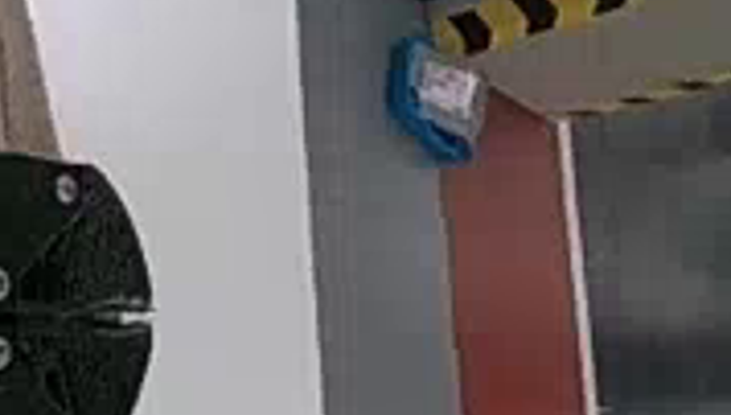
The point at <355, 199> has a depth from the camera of 204 cm.
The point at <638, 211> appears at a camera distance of 379 cm.
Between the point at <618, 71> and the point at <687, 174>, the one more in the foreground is the point at <618, 71>.
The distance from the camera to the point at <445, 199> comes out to 239 cm.
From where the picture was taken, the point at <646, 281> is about 374 cm away.
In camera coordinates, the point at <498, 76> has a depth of 264 cm.
